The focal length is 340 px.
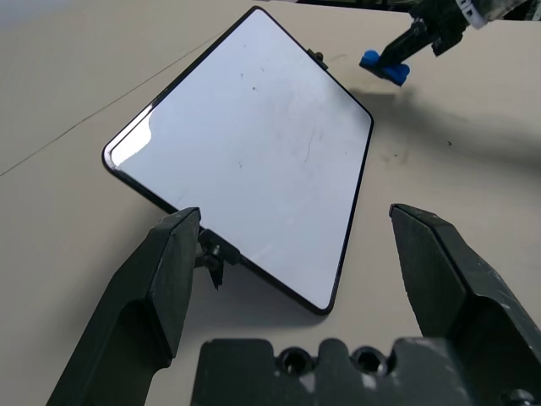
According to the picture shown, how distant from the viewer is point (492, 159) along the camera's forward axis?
381 mm

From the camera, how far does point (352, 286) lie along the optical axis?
28.2 centimetres

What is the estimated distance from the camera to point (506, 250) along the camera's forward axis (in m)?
0.29

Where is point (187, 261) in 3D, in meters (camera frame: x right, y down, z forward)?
(-0.028, 0.019, 0.110)

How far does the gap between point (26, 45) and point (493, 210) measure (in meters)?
0.83

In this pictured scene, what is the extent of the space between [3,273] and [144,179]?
179 mm

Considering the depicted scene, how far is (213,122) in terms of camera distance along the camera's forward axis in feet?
0.90

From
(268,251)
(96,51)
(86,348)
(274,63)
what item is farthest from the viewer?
(96,51)

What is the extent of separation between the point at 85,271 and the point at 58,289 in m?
0.02

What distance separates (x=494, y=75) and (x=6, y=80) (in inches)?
30.57

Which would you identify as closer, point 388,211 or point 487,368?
point 487,368

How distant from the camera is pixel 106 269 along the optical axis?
28.9 cm

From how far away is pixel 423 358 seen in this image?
0.186 ft

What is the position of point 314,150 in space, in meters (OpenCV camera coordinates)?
(0.045, -0.057, 0.343)

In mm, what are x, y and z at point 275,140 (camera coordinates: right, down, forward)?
(4, -60, 313)

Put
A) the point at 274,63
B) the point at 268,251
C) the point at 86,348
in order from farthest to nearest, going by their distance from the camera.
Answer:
the point at 274,63 → the point at 268,251 → the point at 86,348

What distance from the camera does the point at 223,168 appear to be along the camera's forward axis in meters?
0.26

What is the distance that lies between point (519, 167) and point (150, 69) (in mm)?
544

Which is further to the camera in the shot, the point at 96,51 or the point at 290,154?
the point at 96,51

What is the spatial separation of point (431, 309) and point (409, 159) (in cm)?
33.5

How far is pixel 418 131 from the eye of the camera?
425 millimetres

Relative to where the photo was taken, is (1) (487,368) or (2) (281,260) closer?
(1) (487,368)

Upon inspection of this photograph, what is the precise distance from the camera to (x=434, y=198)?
1.132ft
